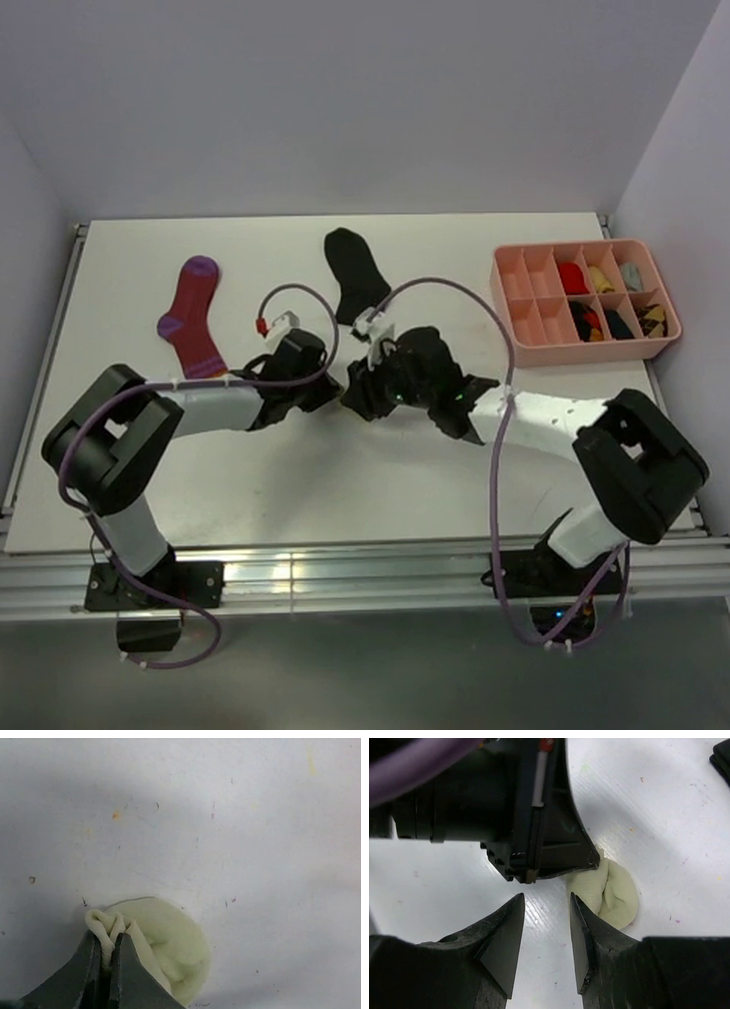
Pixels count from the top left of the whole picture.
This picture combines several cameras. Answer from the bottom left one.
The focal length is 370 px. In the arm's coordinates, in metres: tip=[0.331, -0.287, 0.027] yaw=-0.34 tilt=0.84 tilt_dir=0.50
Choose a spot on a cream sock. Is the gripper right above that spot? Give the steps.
Cream sock: pixel (167, 950)
Going straight down, the gripper lands at: (92, 928)
Error right in the image ≈ 0.033 m
Error up in the image ≈ -0.015 m
Image right, in the arm's axes = (cos(yaw), sin(yaw)) = (cos(-0.34), sin(-0.34)) = (0.943, -0.333)
Image up, in the arm's axes = (-sin(yaw), cos(yaw)) = (0.333, 0.943)
Move = error right × image right + error up × image up = 0.033 × (0.943, -0.333) + (-0.015) × (0.333, 0.943) = (0.026, -0.025) m
Target = tip + move = (0.331, -0.287) + (0.026, -0.025) = (0.357, -0.312) m
Distance to move = √(0.026² + (-0.025)²) = 0.036 m
Lined up (within 0.02 m)? 0.036 ≥ 0.02, so no
